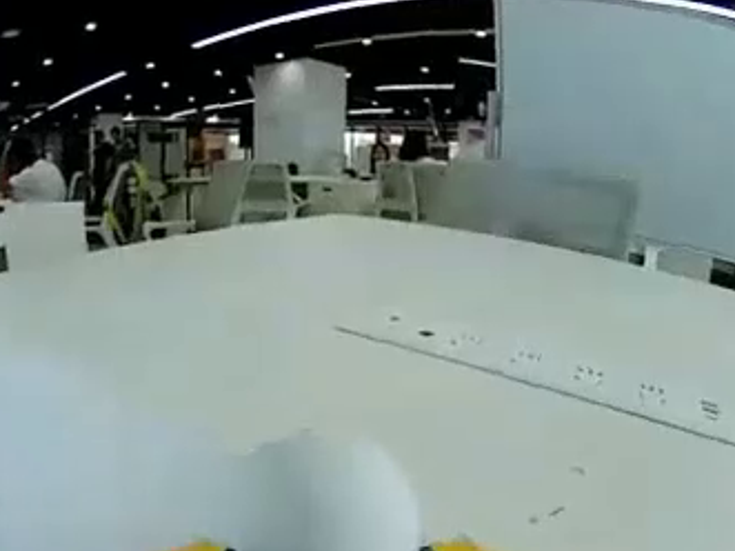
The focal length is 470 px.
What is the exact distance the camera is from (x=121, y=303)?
359 mm

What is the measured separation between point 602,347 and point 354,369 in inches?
7.61

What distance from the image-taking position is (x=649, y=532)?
12.9 cm

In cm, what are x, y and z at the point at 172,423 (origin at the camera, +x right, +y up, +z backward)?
(-8.7, -6.5, -18.8)

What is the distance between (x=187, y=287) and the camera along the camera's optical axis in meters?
0.417

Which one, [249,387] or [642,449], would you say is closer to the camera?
[642,449]

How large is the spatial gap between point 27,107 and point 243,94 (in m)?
2.720

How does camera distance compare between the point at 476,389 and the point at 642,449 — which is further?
the point at 476,389

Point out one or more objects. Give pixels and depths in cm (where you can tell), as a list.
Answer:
- large white board (651,103): 89.7 cm
- long flat socket strip (558,378): 25.7 cm
- white table (725,536)

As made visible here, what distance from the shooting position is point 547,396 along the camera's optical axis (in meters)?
0.237

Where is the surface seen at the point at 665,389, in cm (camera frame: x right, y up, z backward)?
(19.0, -6.4, -24.7)

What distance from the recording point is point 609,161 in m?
0.964

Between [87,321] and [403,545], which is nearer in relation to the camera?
[403,545]

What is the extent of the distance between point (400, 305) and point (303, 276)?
13.2 centimetres

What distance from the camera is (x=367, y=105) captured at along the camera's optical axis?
5.403m

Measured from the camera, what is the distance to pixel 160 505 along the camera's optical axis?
13.4cm

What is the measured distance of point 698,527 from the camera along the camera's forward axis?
0.127 metres

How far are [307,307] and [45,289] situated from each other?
28.6 centimetres
